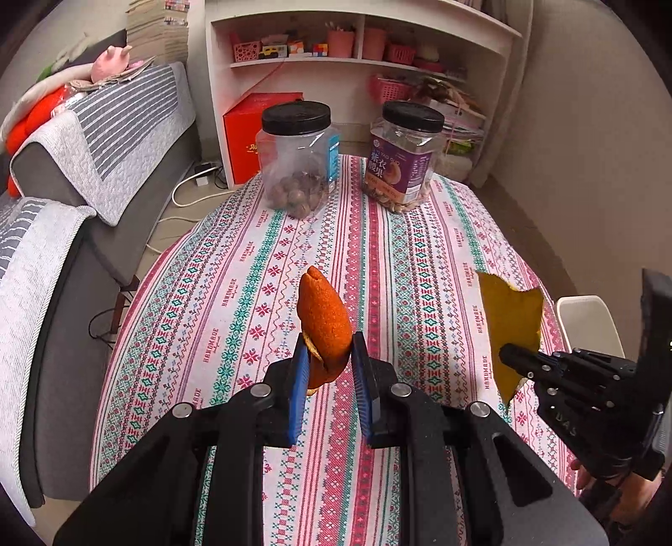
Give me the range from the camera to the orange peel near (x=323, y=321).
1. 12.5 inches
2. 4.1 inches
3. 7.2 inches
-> 2
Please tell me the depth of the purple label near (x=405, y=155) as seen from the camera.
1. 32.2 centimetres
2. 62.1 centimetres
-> 1
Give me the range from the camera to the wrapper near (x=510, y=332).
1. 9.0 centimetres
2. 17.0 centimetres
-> 2
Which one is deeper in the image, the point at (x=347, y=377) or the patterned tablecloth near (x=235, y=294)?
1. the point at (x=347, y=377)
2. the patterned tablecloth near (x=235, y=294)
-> 2
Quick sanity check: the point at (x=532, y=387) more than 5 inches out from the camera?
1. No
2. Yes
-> 2
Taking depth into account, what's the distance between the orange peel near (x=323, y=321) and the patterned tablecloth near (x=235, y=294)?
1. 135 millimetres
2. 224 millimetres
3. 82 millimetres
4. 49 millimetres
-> 2
